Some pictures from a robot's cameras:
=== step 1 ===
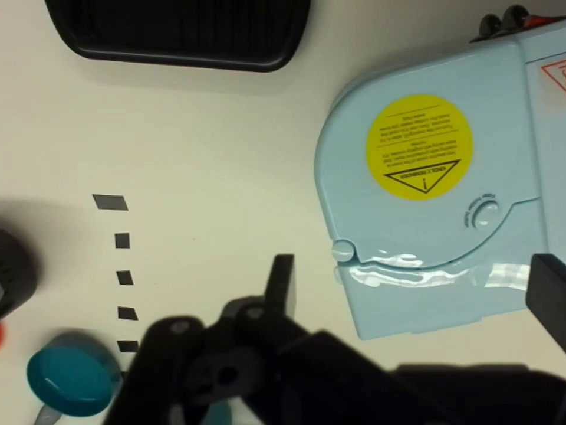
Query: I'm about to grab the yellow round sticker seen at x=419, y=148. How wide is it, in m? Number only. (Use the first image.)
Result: 0.064
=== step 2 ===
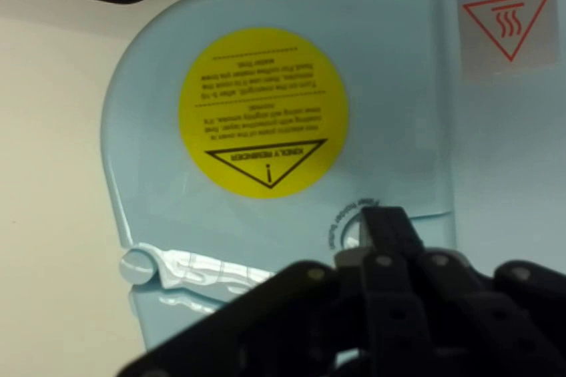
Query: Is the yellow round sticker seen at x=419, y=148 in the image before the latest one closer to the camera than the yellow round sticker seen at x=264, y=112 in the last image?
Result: no
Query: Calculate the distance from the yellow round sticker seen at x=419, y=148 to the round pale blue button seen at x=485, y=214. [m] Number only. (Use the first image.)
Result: 0.061
